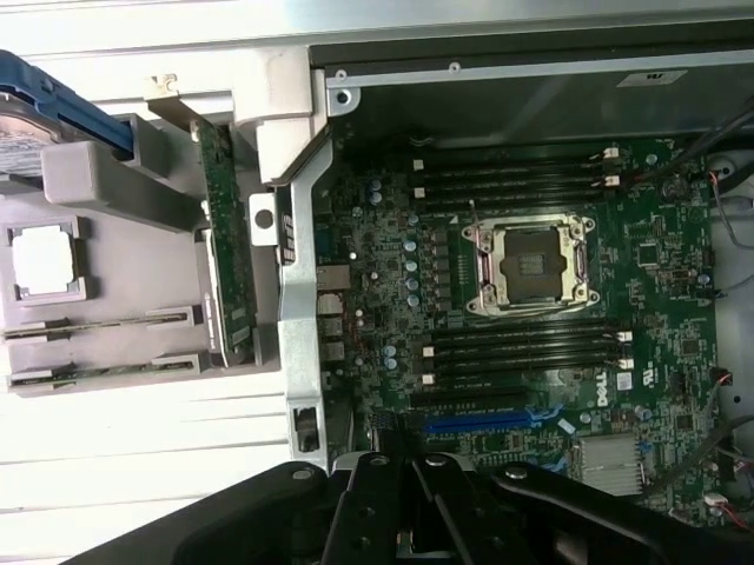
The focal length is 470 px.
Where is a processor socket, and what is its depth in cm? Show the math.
Pixel: (530, 256)
Edges: (477, 268), (585, 262)
Span in the image = sqrt((585 - 477)^2 + (268 - 262)^2) = 108 px
Physical span ≈ 8.3 cm
Depth = focal length * physical span / span in the image = 470 * 8.3 / 108 = 36.1 cm
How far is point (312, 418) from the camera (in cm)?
20.6
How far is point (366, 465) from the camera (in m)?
0.107
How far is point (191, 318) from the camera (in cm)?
34.1
